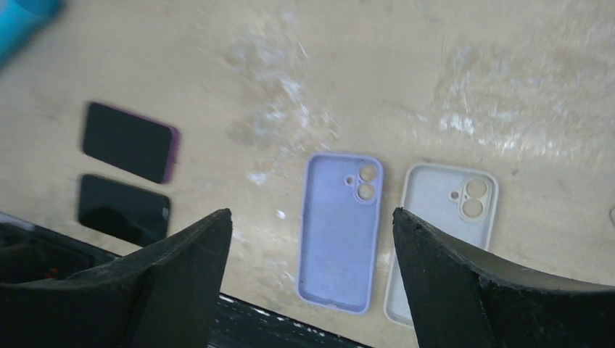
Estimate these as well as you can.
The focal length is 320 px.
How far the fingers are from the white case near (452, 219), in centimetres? approximately 18.0cm
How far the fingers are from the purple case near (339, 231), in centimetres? approximately 16.7cm
